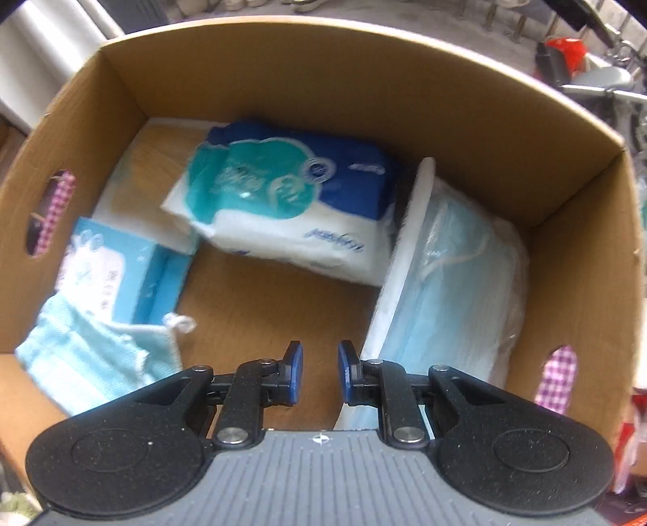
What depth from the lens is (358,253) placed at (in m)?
0.16

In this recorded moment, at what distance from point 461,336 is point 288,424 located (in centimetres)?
11.6

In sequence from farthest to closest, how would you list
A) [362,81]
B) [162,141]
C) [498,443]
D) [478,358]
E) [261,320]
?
[162,141] → [261,320] → [478,358] → [362,81] → [498,443]

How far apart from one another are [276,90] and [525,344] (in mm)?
221

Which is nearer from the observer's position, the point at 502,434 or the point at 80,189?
the point at 502,434

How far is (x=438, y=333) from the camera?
16.1 cm

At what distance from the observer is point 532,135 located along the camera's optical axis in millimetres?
115

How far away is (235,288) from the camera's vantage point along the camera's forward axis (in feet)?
0.62

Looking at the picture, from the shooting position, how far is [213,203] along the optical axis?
169 mm

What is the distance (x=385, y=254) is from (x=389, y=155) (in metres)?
0.07

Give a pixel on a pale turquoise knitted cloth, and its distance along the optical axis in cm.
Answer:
(93,356), 16.7 cm

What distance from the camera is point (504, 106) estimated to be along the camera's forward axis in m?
0.11

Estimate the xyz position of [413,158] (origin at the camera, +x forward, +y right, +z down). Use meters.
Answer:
(0.178, 0.059, -0.075)

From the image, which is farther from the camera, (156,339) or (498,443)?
(156,339)

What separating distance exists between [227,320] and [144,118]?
0.21 metres

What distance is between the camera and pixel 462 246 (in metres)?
0.17

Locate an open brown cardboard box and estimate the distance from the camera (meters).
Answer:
(324, 81), 0.144 meters

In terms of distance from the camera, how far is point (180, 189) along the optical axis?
171mm

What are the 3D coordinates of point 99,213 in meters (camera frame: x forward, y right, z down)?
(0.207, -0.193, -0.054)
